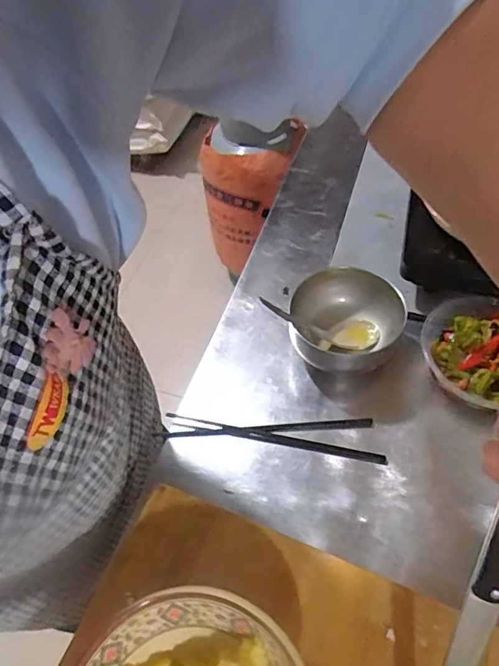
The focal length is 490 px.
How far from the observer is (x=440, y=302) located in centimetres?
58.3

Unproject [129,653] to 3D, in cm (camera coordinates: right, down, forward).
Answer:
(-8.8, 23.5, 36.2)

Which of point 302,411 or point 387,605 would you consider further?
point 302,411

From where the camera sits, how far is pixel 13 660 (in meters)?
1.049

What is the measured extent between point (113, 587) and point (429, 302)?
453mm

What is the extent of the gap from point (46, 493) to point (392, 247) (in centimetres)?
55.1

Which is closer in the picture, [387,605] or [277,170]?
[387,605]

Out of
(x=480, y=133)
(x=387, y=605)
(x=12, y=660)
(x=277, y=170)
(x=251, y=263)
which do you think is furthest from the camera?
(x=277, y=170)

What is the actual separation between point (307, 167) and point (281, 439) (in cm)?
47.5

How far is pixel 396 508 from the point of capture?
47.4 cm

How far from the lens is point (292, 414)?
21.28 inches

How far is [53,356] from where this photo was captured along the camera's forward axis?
23.6 cm

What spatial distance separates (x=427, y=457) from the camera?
49.6 centimetres

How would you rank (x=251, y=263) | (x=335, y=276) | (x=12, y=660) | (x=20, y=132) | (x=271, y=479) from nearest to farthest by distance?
(x=20, y=132), (x=271, y=479), (x=335, y=276), (x=251, y=263), (x=12, y=660)

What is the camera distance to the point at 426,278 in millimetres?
588

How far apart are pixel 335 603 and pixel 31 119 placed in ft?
1.348

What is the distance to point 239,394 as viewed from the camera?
56.0 centimetres

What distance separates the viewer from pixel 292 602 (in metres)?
0.418

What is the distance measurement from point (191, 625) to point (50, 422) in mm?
229

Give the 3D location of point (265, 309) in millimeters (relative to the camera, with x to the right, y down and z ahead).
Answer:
(21, -30, 641)

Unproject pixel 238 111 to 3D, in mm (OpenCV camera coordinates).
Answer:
(-6, -130, 288)

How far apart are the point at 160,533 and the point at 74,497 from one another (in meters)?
0.090

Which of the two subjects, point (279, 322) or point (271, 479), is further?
point (279, 322)
